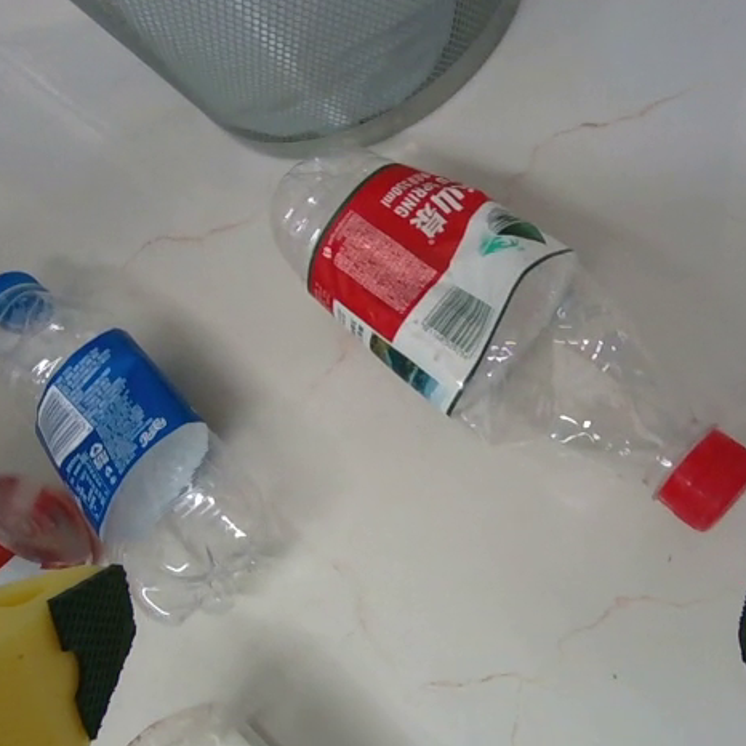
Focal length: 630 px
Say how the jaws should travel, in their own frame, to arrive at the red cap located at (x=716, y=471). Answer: right: 88 mm, down: 42 mm, forward: 93 mm
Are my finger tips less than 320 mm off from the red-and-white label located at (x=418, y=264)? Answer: yes
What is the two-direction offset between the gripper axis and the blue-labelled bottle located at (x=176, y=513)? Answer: left: 115 mm, down: 108 mm
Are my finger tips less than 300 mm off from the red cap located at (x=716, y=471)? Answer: yes
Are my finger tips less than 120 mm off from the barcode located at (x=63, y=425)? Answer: no
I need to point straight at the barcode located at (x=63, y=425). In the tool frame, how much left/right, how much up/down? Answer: left: 176 mm, down: 82 mm
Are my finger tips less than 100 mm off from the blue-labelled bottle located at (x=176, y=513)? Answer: no
